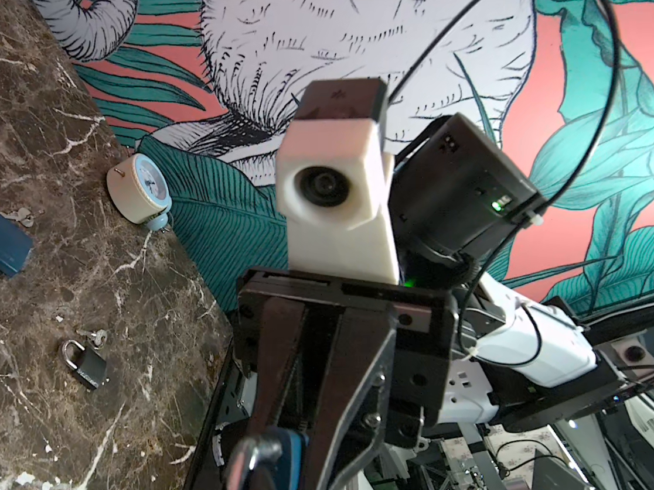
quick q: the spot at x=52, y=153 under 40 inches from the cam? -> Yes
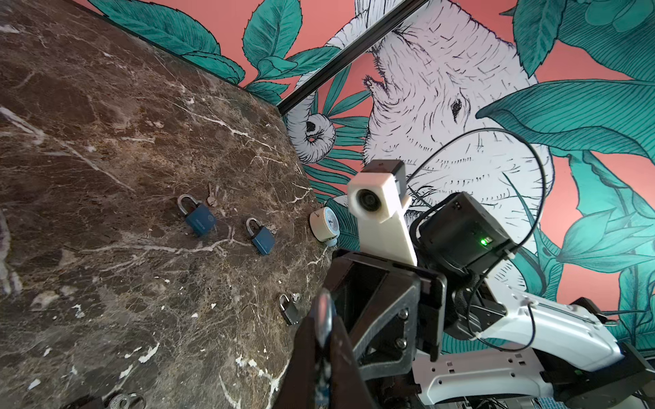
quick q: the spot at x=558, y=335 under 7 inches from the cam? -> No
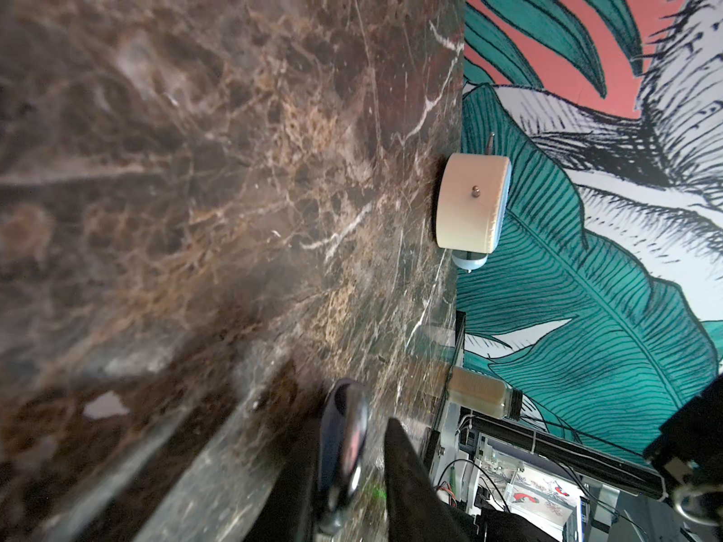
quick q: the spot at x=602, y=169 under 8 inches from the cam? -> No
